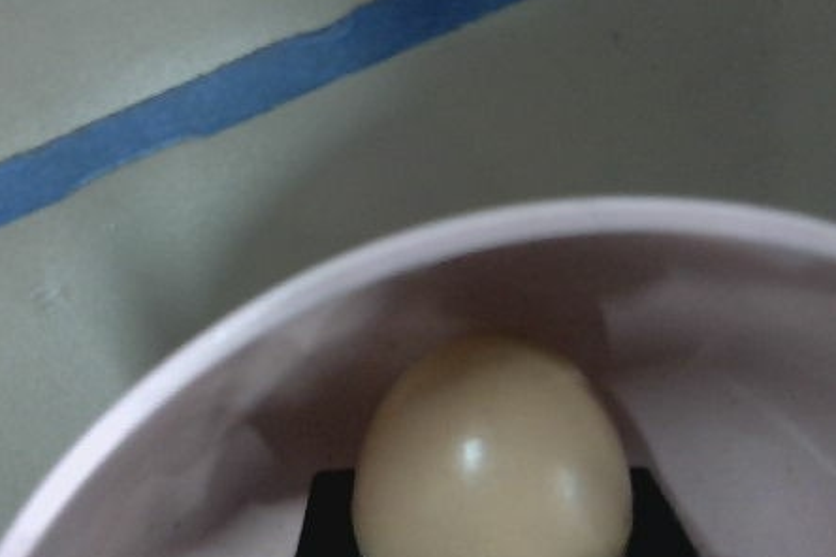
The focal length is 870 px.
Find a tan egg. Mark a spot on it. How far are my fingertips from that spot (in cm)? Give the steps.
Where the fingertips would meet: pixel (479, 525), depth ≈ 16.0 cm
Tan egg: pixel (492, 480), depth ≈ 12.6 cm
Ahead = object depth - fingertip depth = 12.6 - 16.0 = -3.4 cm
Right of the fingertips ≈ -0.1 cm
Down from the fingertips ≈ -1.9 cm
Distance = sqrt(ahead^2 + right^2 + down^2) = sqrt((-3.4)^2 + (-0.1)^2 + (-1.9)^2) = 3.9 cm
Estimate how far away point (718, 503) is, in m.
0.165
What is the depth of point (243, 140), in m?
0.152
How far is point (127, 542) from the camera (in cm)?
15.0
